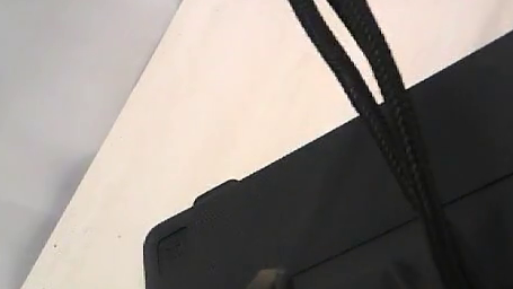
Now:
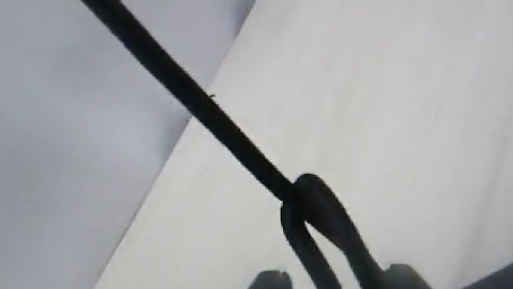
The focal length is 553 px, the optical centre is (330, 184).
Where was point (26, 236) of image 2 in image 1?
[46, 63]
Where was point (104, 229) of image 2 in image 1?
[122, 66]
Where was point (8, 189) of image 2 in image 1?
[26, 12]
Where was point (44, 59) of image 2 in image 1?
out of view
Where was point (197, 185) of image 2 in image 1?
[213, 22]
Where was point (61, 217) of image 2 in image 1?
[79, 48]
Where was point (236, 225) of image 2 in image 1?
[251, 57]
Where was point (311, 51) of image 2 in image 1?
out of view
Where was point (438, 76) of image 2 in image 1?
out of view
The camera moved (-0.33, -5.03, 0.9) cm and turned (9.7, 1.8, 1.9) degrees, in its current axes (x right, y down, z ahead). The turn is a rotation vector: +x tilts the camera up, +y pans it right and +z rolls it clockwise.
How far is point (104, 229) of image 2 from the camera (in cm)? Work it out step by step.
In image 1: (122, 66)
Lens distortion: small
Without the rotation = (122, 66) rotated by (-9.7, -1.8, -1.9) degrees = (104, 168)
Parallax in y = 168 - 229 = -61 px
Pixels from centre = 168 - 184 = -16 px
Depth = (focal length * move down - pixels from centre * move ahead) / parallax = (553 * (-5.03) - (-16) * 0.9) / (-61) = (-2781.59 - (-14.4)) / (-61) = -2767.19 / (-61) = 45.4 cm
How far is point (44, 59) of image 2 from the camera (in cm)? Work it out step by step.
In image 1: out of view, so can't triangulate
Depth ≈ 42.0 cm
